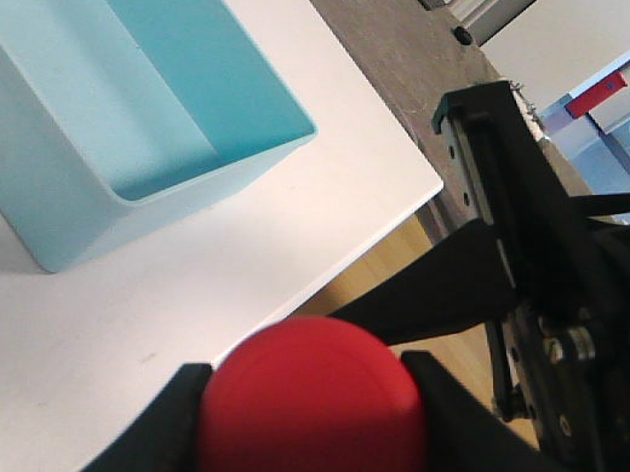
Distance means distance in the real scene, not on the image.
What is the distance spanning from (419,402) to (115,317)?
1.098 ft

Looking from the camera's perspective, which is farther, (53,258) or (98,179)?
(53,258)

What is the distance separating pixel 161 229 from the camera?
17.72 inches

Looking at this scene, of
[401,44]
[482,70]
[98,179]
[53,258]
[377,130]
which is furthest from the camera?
[482,70]

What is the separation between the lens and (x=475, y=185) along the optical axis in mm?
170

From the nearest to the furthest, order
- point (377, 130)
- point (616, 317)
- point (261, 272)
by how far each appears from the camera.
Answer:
point (616, 317), point (261, 272), point (377, 130)

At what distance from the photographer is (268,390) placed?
3.49 inches

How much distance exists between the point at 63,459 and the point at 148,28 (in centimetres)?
37.2

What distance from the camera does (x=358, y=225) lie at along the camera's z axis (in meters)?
0.628

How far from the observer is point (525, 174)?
15.7 centimetres

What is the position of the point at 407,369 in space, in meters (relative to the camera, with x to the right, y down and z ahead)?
(0.015, 0.022, 0.097)

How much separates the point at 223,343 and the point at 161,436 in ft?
1.206

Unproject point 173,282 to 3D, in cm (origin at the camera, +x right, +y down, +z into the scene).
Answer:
(-10.3, 3.4, 43.5)

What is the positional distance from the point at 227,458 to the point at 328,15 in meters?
0.878

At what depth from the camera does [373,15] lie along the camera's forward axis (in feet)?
3.287

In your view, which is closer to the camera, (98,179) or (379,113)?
(98,179)

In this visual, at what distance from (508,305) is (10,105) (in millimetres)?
303

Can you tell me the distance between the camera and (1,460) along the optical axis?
31.2 centimetres

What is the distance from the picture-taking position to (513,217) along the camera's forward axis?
16.2cm

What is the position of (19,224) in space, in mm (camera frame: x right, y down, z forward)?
(-181, -7, 369)

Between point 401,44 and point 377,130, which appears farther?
point 401,44

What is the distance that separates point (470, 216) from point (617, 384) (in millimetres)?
62

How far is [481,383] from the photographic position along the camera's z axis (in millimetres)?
250
